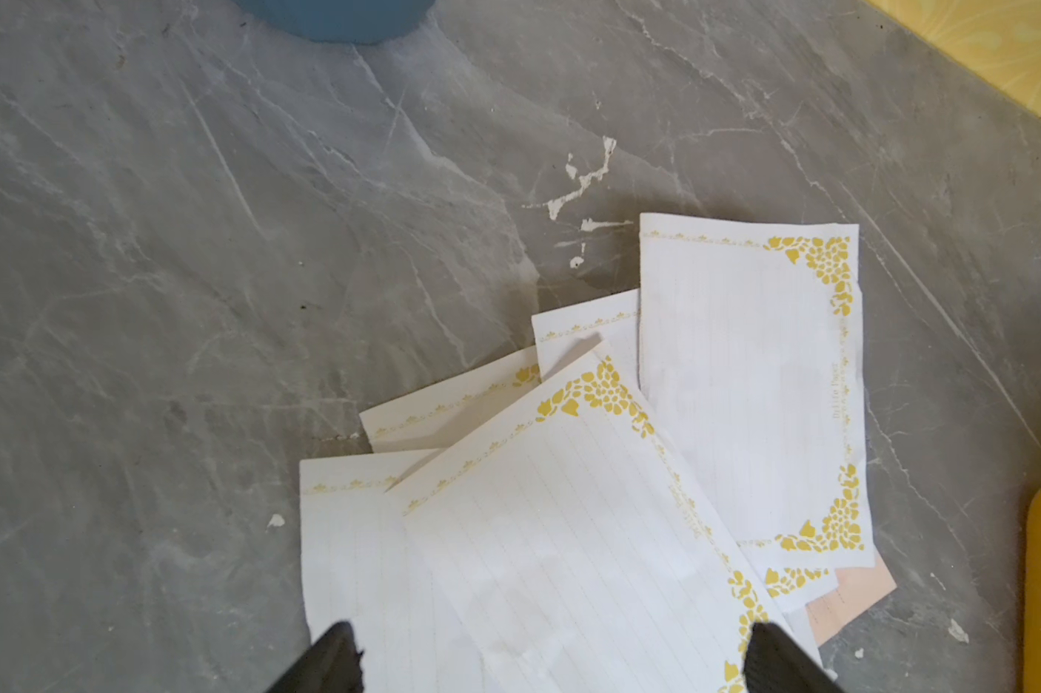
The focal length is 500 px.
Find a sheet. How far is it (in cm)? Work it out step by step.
Location: (752, 320)
Edges: (650, 396), (861, 385)
Size in pixels = √((861 - 650)² + (396 - 385)²) = 211 px
Actual size ≈ 9.8 cm
Distance = focal length · actual size / size in pixels = 500 · 9.8 / 211 = 23.2 cm
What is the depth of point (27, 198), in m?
0.165
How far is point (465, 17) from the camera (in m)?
0.242
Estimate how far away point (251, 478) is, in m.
0.169
